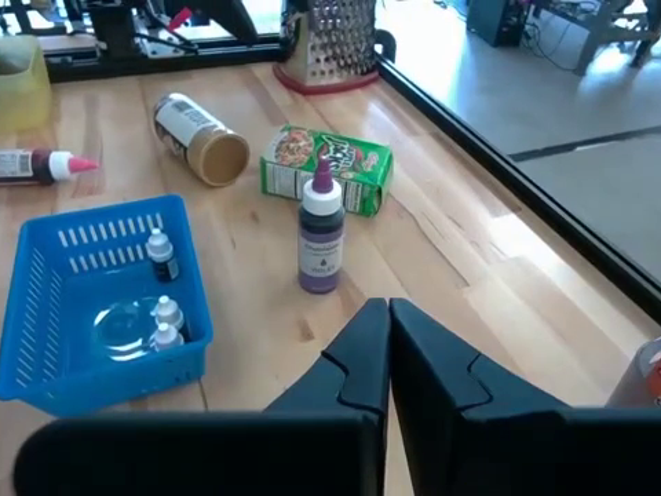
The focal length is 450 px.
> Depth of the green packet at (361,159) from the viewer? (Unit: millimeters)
454 mm.
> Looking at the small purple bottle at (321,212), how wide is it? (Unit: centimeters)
3 cm.
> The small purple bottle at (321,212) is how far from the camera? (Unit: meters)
0.32 m.
